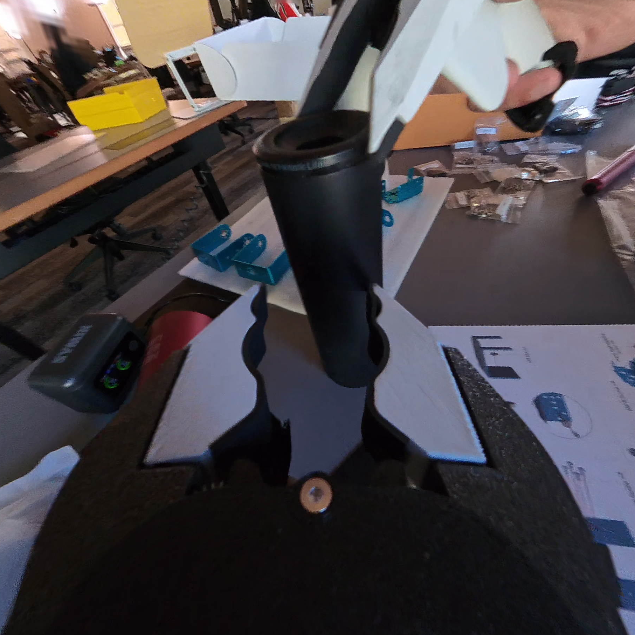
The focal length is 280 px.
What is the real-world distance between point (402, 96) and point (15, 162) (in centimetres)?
153.0

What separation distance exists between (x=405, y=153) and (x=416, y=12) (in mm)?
488

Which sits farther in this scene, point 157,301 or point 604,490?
point 157,301

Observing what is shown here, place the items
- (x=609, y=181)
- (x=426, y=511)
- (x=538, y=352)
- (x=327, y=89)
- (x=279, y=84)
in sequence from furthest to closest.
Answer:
1. (x=279, y=84)
2. (x=609, y=181)
3. (x=538, y=352)
4. (x=327, y=89)
5. (x=426, y=511)

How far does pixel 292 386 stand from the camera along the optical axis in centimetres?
24.5

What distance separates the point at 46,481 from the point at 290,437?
6.62 inches

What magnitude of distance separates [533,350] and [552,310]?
0.051 metres

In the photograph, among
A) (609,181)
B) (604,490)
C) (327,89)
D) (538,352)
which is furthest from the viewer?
(609,181)

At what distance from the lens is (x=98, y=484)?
0.058 metres

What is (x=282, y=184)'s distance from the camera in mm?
109

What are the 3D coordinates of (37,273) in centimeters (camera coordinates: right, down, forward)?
(-200.2, -31.6, 203.4)

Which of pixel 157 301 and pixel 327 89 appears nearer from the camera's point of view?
pixel 327 89

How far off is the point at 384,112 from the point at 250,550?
0.120 m

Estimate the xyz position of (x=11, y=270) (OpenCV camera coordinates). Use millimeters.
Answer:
(-808, -126, 751)

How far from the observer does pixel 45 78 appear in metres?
3.771

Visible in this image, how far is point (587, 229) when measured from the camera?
0.302 metres

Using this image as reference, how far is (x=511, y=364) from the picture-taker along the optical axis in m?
0.221

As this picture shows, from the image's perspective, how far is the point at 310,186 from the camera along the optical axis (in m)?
0.106

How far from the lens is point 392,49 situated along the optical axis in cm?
8.9

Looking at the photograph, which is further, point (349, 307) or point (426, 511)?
point (349, 307)

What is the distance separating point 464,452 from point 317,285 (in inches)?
3.88

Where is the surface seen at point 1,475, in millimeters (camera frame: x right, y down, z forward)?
(-263, 131, 241)

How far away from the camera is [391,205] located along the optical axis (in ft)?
1.302
